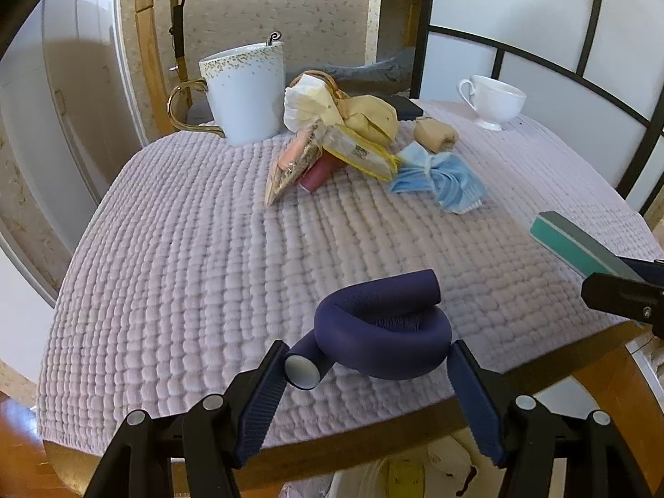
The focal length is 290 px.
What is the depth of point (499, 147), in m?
0.312
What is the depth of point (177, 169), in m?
0.254
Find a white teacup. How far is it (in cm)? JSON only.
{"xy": [493, 99], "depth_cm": 30.1}
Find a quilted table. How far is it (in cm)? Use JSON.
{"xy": [185, 263], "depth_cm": 17.5}
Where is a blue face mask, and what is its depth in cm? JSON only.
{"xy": [439, 180], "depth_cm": 19.7}
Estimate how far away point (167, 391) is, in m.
0.121
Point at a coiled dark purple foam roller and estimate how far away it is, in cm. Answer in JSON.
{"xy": [393, 342], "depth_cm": 9.9}
